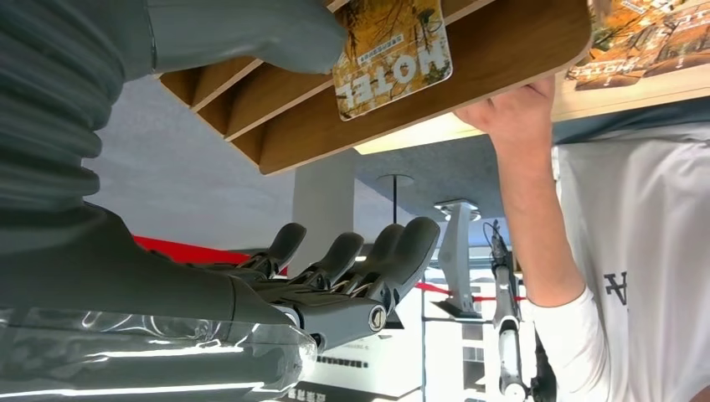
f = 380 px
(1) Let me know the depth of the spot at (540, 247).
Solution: Approx. 18.0 in
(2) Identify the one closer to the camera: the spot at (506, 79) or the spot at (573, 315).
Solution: The spot at (506, 79)
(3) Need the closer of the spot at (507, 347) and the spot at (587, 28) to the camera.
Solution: The spot at (587, 28)
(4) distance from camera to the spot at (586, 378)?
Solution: Approx. 20.2 in
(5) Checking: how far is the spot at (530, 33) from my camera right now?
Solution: Approx. 5.3 in
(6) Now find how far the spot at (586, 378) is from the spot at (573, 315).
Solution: Approx. 3.8 in
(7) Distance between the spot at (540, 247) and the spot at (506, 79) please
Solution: Approx. 14.8 in
